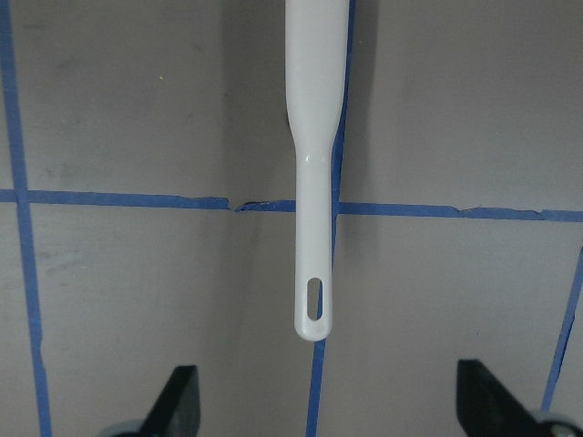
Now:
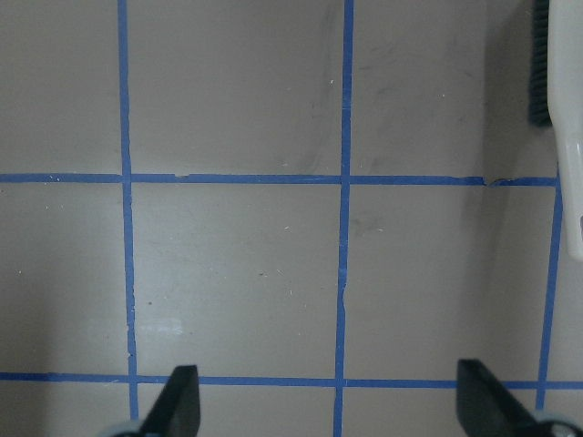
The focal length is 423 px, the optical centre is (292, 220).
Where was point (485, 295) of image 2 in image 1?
[236, 348]
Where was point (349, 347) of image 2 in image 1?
[57, 413]
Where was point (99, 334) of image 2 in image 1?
out of view
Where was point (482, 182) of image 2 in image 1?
[225, 205]
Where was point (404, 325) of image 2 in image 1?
[129, 385]
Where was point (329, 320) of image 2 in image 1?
[24, 382]
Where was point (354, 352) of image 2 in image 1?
[65, 419]
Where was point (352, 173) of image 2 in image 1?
[31, 187]
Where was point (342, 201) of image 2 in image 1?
[22, 227]
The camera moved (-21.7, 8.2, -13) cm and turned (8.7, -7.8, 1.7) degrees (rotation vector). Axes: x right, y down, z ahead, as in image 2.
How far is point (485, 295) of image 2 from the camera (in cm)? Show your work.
Match in image 1: (236, 348)
Lens distortion: small
Without the rotation = (236, 348) rotated by (-8.7, 7.8, -1.7) degrees = (297, 422)
Parallax in x = 297 − 485 = -188 px
Pixels from centre = 297 − 292 = 5 px
Depth = (focal length × move right − pixels from centre × move ahead) ÷ parallax = (423 × (-21.7) − 5 × (-13)) ÷ (-188) = (-9179.1 − (-65)) ÷ (-188) = -9114.1 ÷ (-188) = 48.5 cm
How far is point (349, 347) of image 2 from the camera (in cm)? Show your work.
Match in image 1: (57, 413)
Lens distortion: small
Without the rotation = (57, 413) rotated by (-8.7, 7.8, -1.7) degrees = (118, 487)
Parallax in x = 118 − 349 = -231 px
Pixels from centre = 118 − 292 = -174 px
Depth = (focal length × move right − pixels from centre × move ahead) ÷ parallax = (423 × (-21.7) − (-174) × (-13)) ÷ (-231) = (-9179.1 − 2262) ÷ (-231) = -11441.1 ÷ (-231) = 49.5 cm
